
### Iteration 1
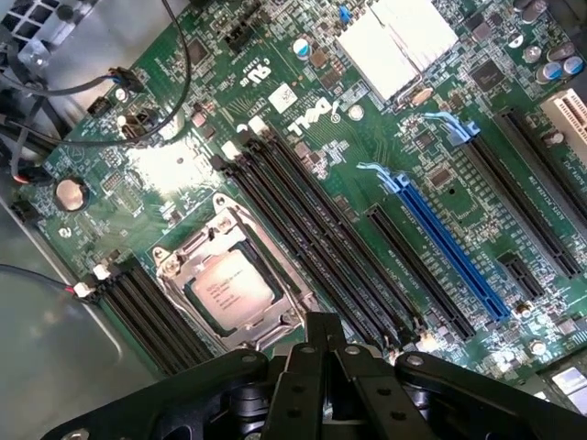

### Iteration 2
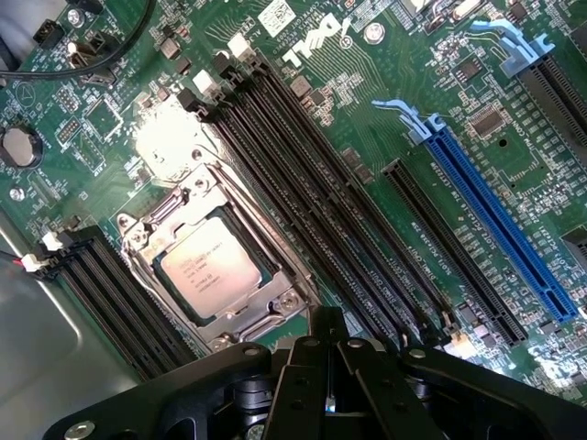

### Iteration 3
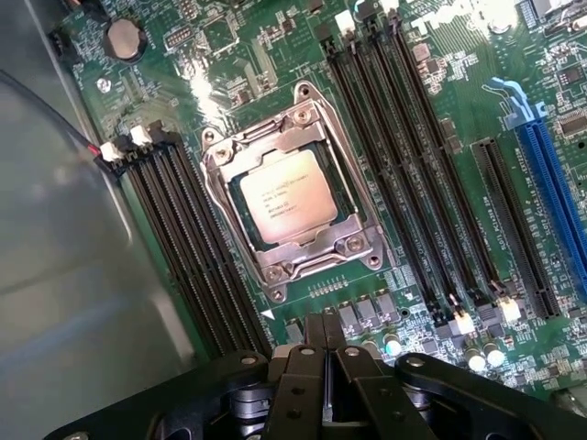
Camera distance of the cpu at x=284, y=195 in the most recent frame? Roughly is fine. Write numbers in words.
Eighteen centimetres
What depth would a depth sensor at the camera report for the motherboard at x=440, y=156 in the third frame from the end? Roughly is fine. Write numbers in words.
Nineteen centimetres
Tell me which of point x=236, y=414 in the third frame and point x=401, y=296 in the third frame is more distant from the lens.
Point x=401, y=296 in the third frame
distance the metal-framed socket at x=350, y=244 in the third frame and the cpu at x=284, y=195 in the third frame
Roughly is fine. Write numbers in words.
Four centimetres
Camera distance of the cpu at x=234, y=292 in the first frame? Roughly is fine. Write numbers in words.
Twenty-two centimetres
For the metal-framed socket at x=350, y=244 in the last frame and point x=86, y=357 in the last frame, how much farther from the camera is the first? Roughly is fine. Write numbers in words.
Three centimetres
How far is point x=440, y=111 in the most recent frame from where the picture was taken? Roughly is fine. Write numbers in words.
Seventeen centimetres
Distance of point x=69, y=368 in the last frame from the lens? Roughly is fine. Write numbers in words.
Fourteen centimetres
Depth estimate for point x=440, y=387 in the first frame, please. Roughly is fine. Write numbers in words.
Nine centimetres
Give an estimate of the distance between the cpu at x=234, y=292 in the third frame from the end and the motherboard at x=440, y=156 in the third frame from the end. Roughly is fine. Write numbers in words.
Fourteen centimetres
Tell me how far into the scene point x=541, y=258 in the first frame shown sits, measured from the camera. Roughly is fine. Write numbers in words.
Nineteen centimetres
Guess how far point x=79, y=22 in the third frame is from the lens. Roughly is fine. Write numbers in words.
Twenty centimetres
